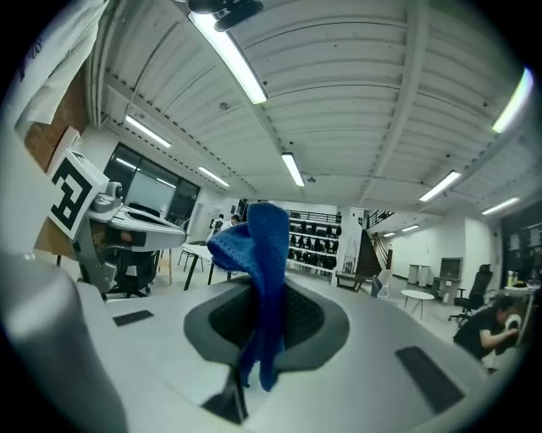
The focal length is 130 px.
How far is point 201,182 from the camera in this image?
14.735 ft

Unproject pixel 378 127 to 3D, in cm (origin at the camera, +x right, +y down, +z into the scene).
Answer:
(154.2, -125.0, 130.2)

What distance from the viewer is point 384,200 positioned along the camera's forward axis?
306.3 cm

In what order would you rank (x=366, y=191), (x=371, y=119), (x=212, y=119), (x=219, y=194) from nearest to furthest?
(x=371, y=119) → (x=212, y=119) → (x=366, y=191) → (x=219, y=194)

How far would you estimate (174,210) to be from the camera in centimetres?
407.1

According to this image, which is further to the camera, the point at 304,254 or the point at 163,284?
the point at 304,254

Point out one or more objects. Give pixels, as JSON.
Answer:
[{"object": "blue cloth", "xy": [264, 254]}]

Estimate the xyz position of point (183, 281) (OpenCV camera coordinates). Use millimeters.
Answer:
(-1518, 1159, 1782)

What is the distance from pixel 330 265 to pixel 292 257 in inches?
41.93

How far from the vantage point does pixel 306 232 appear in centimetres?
347.6

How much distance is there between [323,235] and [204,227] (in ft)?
13.859

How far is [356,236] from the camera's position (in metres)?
4.878

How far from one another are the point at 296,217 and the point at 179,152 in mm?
4079

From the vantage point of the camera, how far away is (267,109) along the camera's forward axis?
1596 millimetres

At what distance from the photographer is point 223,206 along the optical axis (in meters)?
5.147

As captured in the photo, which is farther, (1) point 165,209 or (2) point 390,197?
(1) point 165,209

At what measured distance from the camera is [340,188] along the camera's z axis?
3.301 metres

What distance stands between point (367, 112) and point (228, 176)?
3.662 m
